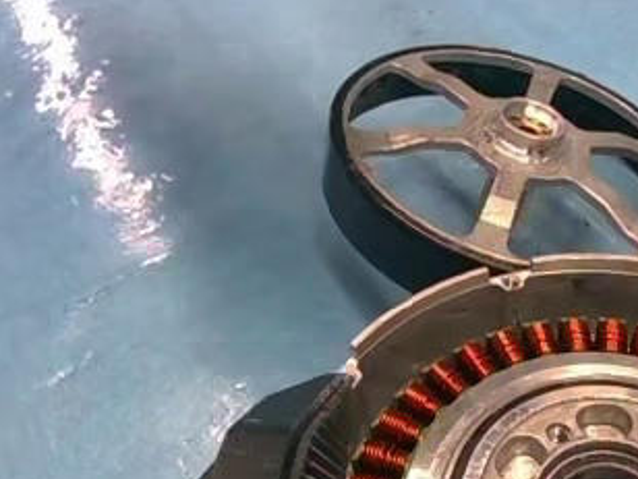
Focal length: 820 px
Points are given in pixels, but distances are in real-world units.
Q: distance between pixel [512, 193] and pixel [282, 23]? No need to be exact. About 155 millimetres.
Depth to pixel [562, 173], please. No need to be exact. About 170 millimetres.
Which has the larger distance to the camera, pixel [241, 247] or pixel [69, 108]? Pixel [69, 108].
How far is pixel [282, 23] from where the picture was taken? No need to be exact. About 295 millimetres.
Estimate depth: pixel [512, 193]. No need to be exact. About 163 millimetres.
